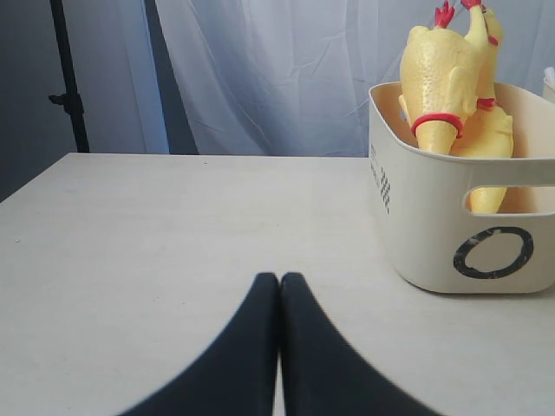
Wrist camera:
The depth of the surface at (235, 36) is 822 millimetres.
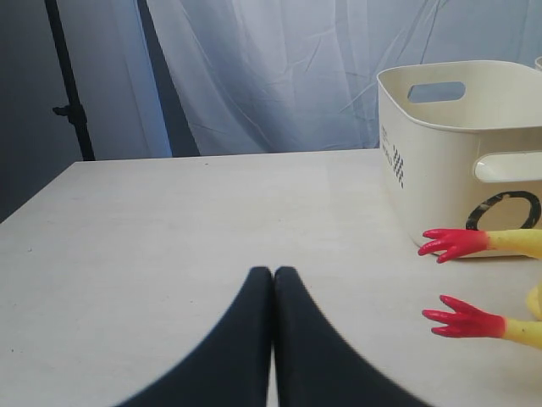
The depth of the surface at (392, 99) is 433 millimetres.
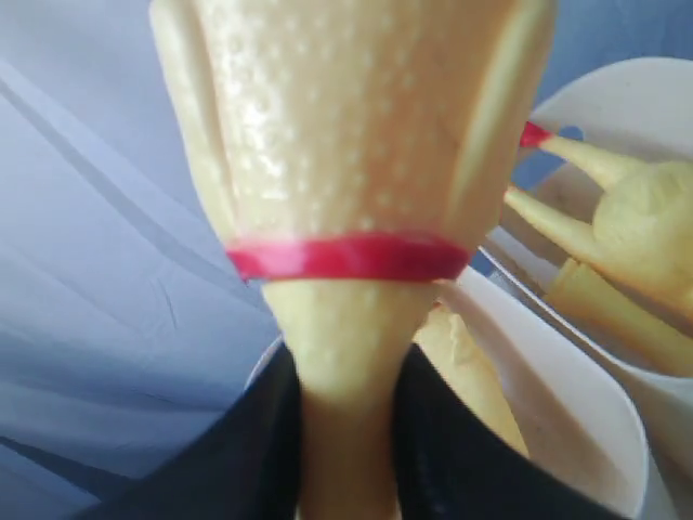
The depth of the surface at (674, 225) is 304 millimetres.
